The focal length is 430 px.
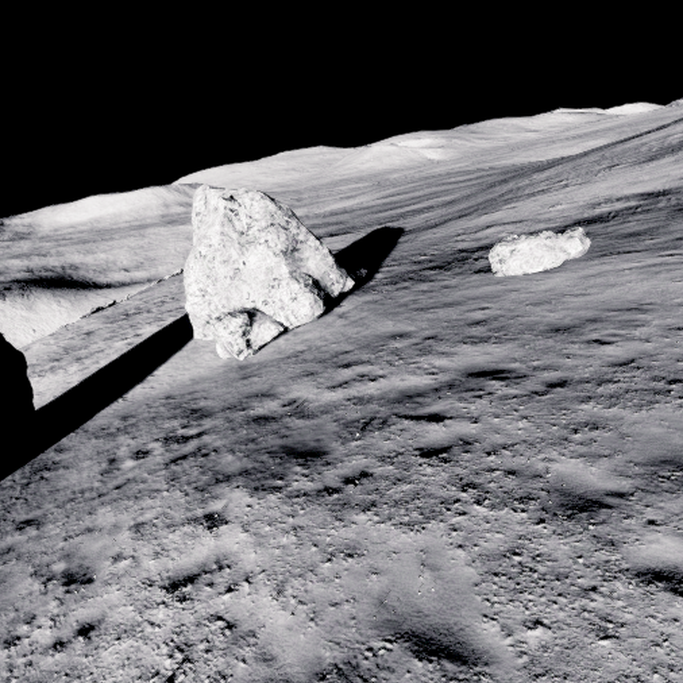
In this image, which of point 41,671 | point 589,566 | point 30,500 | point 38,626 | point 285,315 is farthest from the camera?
point 285,315

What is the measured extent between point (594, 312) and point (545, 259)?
431cm

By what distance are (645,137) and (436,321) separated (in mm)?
43328

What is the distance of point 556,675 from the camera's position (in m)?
3.55

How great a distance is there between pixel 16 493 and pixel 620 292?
657 inches

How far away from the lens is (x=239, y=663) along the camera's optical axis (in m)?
4.35

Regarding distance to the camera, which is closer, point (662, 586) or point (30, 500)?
point (662, 586)

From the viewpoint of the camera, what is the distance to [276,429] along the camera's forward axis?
9194 mm

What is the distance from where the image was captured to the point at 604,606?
400cm

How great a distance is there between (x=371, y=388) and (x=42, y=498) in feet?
28.2

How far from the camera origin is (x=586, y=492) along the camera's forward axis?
5.36 m

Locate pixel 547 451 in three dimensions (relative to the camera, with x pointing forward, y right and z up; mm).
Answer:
(6233, 2993, -1623)

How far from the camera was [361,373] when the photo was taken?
35.5ft

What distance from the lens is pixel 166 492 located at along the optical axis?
8.12m

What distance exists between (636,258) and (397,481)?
38.2ft

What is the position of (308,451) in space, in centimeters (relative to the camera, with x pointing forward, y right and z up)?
(777, -61, -204)

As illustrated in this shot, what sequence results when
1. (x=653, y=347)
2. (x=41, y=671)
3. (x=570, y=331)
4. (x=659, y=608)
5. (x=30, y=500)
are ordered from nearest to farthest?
1. (x=659, y=608)
2. (x=41, y=671)
3. (x=653, y=347)
4. (x=570, y=331)
5. (x=30, y=500)

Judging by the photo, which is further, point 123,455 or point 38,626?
point 123,455

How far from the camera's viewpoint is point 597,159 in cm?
3786

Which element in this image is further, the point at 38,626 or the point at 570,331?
the point at 570,331

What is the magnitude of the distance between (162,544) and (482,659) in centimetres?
494

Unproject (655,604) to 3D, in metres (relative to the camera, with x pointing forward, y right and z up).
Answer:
(3.93, 2.94, -2.47)

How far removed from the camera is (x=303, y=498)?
648 centimetres
